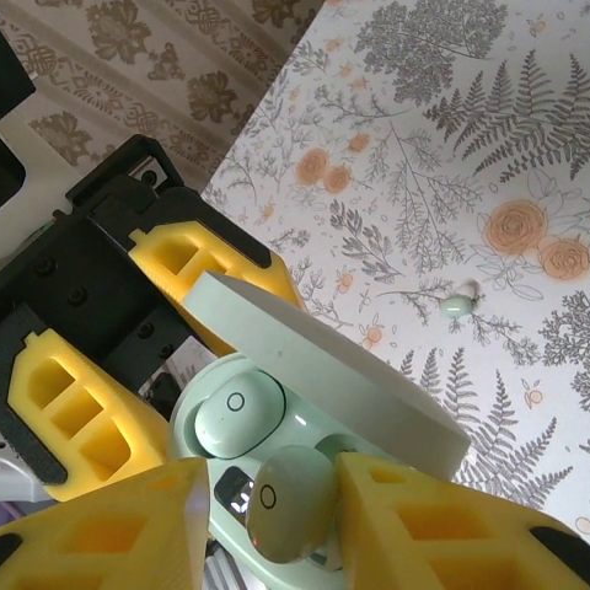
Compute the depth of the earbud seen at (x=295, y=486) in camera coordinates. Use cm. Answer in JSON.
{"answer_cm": 8.1}

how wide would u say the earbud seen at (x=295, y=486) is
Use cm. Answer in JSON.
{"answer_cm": 1.5}

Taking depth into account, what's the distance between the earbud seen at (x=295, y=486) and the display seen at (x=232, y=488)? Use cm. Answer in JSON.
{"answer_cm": 2.4}

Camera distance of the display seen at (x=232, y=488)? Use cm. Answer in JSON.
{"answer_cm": 10.0}

